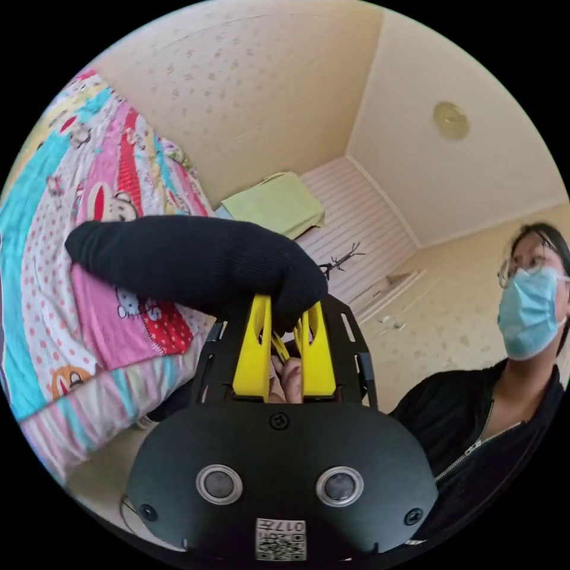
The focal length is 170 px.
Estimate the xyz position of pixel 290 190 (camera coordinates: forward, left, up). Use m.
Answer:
(2.525, -0.055, 1.676)

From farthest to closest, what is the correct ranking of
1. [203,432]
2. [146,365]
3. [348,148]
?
[348,148] → [146,365] → [203,432]

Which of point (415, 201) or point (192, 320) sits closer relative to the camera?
point (192, 320)

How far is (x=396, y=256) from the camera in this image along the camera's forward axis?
2794 mm

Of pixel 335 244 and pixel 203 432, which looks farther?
pixel 335 244

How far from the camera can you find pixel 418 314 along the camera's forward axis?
1.228 meters

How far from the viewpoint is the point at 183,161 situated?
114.0 centimetres

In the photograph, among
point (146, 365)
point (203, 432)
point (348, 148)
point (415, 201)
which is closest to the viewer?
point (203, 432)

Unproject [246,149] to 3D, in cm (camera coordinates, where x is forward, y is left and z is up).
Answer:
(172.1, 54.9, 187.3)

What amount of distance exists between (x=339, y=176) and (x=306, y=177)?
0.707 m

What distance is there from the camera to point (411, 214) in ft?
8.057

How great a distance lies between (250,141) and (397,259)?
3.143 m

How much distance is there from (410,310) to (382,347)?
50.6 cm

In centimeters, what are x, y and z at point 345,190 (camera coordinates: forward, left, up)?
(287.1, -116.4, 198.6)

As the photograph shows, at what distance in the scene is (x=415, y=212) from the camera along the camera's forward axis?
2.313 meters

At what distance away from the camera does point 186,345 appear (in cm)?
33.8

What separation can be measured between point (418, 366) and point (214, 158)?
2825 mm

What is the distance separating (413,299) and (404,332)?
55.0 cm

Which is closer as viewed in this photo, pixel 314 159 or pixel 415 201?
pixel 415 201

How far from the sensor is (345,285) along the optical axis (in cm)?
280.8

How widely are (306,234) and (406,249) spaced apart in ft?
6.690

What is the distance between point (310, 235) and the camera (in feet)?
9.511

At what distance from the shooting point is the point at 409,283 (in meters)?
1.865
